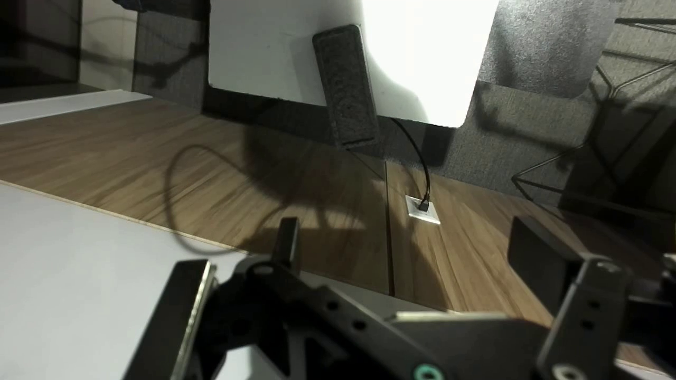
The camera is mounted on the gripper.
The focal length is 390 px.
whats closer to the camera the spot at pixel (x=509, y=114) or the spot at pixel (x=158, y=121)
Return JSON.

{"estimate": "spot at pixel (x=158, y=121)"}

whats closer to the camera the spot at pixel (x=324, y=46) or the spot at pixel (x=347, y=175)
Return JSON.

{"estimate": "spot at pixel (x=324, y=46)"}

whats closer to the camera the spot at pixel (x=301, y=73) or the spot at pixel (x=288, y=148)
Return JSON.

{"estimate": "spot at pixel (x=301, y=73)"}

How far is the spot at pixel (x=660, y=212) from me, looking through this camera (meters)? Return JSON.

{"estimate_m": 1.374}

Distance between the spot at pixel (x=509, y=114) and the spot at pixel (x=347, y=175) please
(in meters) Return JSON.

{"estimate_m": 0.694}

